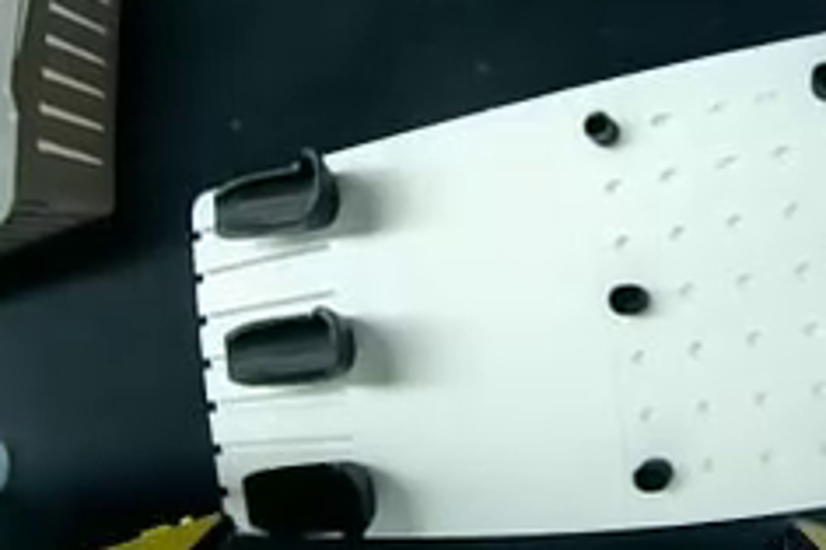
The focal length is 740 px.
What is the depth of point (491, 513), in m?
0.27
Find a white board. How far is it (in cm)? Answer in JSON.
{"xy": [505, 404], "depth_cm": 26.7}
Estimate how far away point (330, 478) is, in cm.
25.4
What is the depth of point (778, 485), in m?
0.23
